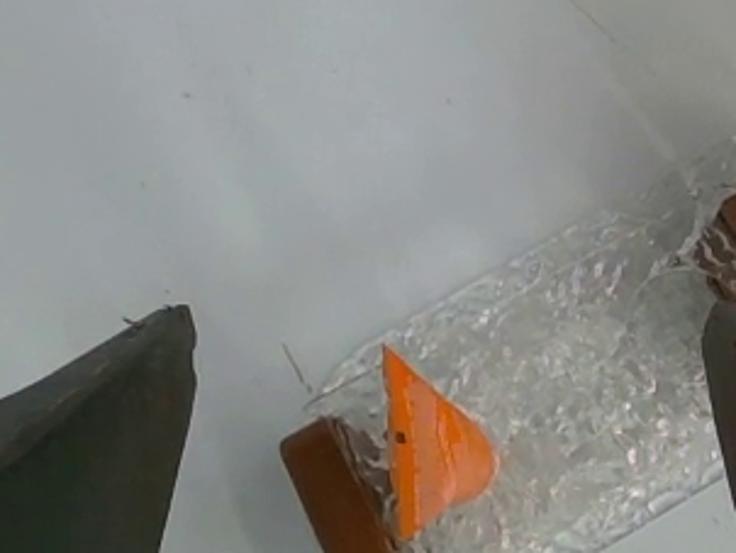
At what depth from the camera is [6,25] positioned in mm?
491

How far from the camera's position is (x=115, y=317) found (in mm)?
435

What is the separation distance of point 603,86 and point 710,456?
168 mm

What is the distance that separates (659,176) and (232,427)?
0.21m

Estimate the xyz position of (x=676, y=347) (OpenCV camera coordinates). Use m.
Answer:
(0.125, 0.029, 0.379)

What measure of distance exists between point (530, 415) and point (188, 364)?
0.836ft

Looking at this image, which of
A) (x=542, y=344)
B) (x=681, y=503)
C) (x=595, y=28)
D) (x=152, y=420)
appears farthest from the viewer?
(x=595, y=28)

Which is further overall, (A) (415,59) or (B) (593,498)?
(A) (415,59)

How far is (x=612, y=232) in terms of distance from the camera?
40.0 cm

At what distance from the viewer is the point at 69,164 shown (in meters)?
0.46

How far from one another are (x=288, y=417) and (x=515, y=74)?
0.18m

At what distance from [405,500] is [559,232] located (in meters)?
0.20

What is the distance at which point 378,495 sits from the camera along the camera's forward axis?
318 millimetres

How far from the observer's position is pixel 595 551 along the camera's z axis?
367 mm

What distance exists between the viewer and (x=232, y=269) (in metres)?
0.43

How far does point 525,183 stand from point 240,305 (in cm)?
13.6

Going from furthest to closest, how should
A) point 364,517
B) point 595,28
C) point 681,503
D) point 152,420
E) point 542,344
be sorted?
point 595,28 → point 542,344 → point 681,503 → point 364,517 → point 152,420

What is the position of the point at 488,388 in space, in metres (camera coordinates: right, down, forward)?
(0.050, 0.045, 0.389)

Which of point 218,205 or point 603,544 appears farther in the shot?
point 218,205

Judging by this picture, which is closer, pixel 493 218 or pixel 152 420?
pixel 152 420

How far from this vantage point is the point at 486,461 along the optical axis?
0.34 m

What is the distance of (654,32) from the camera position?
1.385 ft

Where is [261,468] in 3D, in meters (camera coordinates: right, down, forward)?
(-0.042, 0.078, 0.403)
